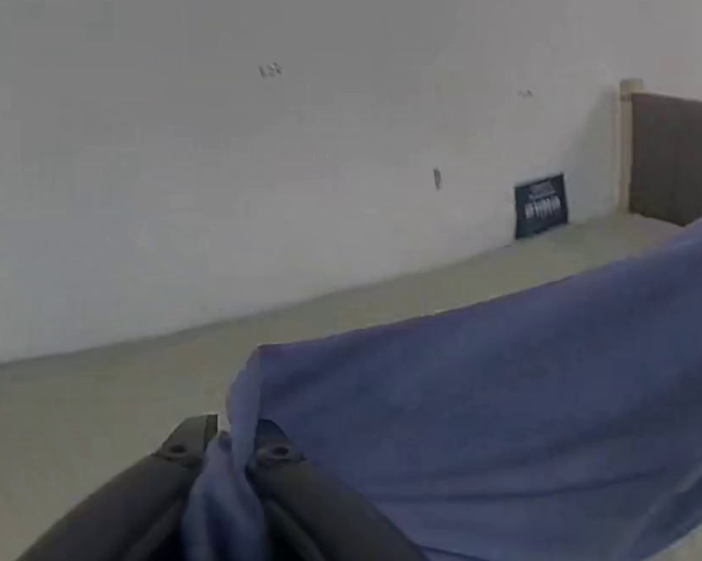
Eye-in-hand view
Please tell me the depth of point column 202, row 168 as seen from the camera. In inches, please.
Roughly 34.1 in
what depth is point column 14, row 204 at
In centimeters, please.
Roughly 75.5 cm
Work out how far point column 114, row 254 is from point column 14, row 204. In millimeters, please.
Roughly 227 mm
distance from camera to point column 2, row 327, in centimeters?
Roughly 83.0 cm
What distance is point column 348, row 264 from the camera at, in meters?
Roughly 1.056 m
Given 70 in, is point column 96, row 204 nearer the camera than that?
Yep
